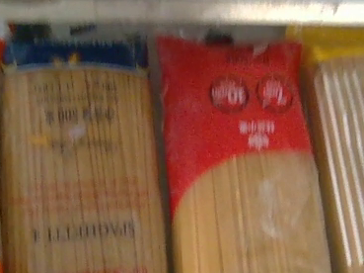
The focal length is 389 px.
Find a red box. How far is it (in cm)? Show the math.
Pixel: (245, 230)
Endpoints: (171, 237), (324, 222)
Span in the image = sqrt((324 - 171)**2 + (237 - 222)**2) = 154 px
Actual span ~ 7.8 cm
Depth = focal length * actual span / span in the image = 389 * 7.8 / 154 = 19.7 cm
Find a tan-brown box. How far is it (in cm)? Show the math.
Pixel: (76, 239)
Endpoints: (3, 240), (165, 227)
Span in the image = sqrt((165 - 3)**2 + (240 - 227)**2) = 163 px
Actual span ~ 7.5 cm
Depth = focal length * actual span / span in the image = 389 * 7.5 / 163 = 17.9 cm
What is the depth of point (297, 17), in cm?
19.2
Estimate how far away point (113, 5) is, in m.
0.17
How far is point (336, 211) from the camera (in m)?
0.20
